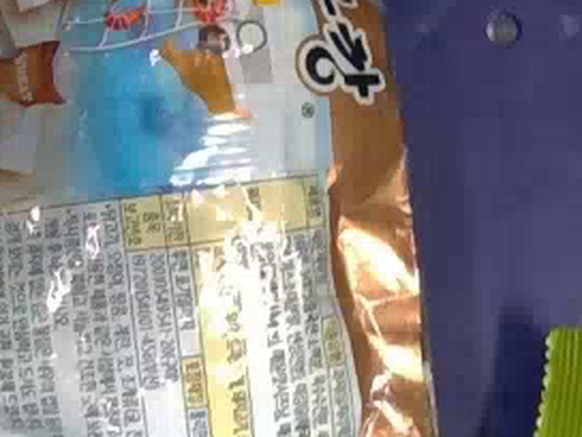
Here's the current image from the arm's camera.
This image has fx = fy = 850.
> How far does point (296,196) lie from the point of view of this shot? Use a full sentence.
Point (296,196) has a depth from the camera of 5.9 inches.
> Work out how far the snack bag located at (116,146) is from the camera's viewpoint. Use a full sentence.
The estimated depth of the snack bag located at (116,146) from the camera is 5.8 inches.
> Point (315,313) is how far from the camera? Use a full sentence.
The distance from the camera to point (315,313) is 5.9 inches.
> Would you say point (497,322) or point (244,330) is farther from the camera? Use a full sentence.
Of point (497,322) and point (244,330), the one farther from the camera is point (497,322).
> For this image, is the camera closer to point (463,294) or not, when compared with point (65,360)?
No.
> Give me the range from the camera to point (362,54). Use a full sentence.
The depth of point (362,54) is 6.1 inches.
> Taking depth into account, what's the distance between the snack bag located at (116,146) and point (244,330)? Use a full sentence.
A straight line from the snack bag located at (116,146) to point (244,330) would be 1.6 inches long.
